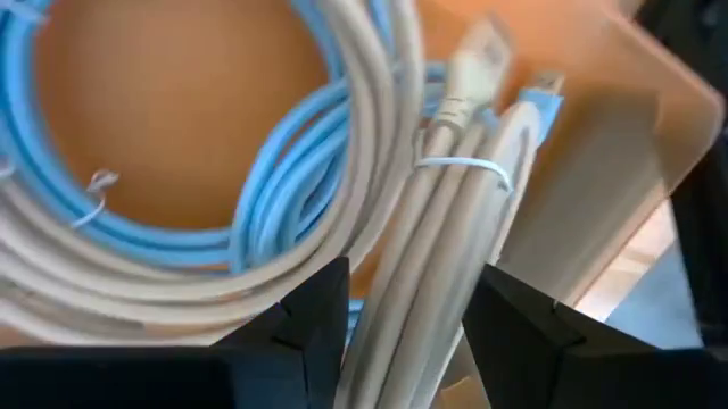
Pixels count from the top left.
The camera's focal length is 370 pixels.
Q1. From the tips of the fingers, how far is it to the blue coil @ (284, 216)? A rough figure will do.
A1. Distance from the claw tips to the blue coil @ (284, 216) is estimated at 5cm.

